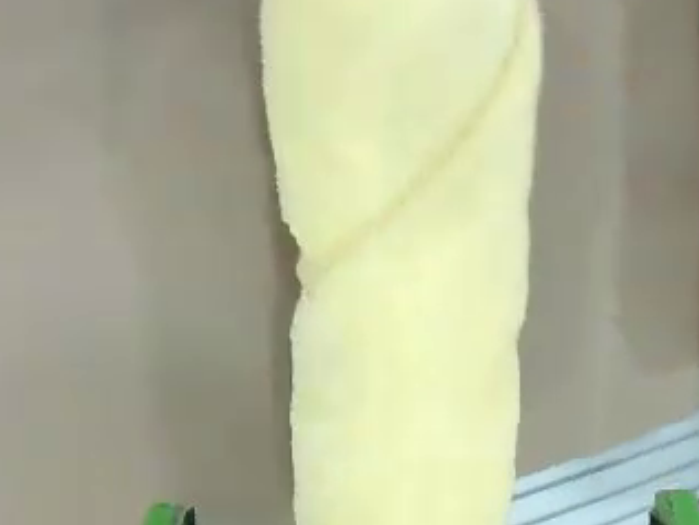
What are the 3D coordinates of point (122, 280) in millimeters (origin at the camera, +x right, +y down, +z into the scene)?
(-78, 6, 267)

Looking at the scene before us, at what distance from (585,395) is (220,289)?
169 mm

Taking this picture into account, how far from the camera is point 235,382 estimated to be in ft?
0.96

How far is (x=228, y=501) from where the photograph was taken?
1.015 ft

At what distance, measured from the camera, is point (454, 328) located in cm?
22.8

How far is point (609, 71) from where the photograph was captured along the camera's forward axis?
0.957 feet

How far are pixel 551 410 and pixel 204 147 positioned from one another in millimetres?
187

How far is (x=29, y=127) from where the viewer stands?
24.2cm

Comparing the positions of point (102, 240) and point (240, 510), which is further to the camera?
point (240, 510)

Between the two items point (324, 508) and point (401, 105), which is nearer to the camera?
point (401, 105)

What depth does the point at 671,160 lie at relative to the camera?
12.32 inches

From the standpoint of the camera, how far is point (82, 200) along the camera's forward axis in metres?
0.26

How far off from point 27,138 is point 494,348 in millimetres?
162

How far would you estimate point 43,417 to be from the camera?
27.5cm

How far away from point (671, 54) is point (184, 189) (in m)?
0.20

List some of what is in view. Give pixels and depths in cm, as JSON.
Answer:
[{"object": "yellow towel", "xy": [403, 249], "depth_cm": 21.6}]

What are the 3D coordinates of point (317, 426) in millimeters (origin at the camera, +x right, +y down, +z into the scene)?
(-10, 51, 245)
